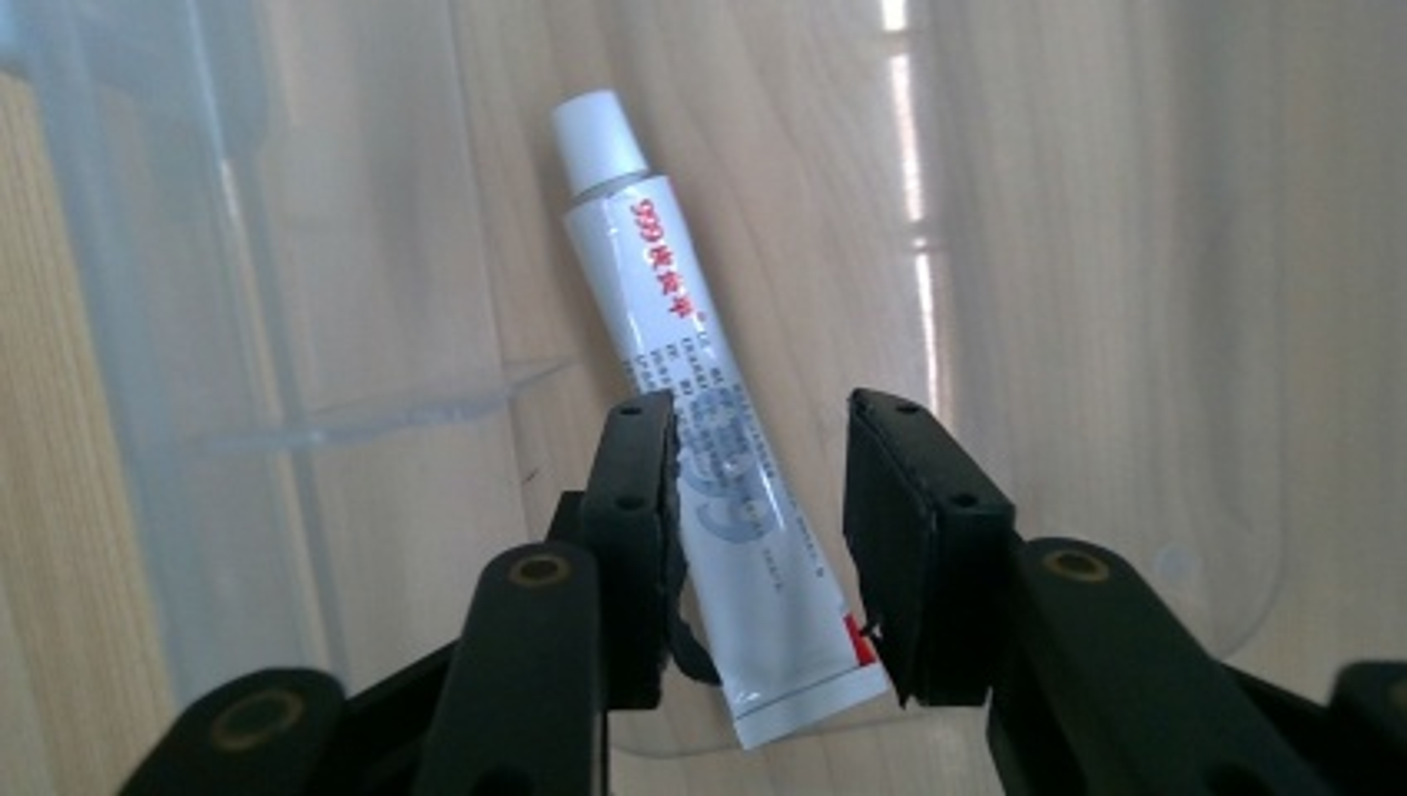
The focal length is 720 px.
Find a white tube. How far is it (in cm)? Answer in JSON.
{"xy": [794, 655], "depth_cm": 14.9}
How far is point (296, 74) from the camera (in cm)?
14.0
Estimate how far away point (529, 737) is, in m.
0.051
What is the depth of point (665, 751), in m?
0.164
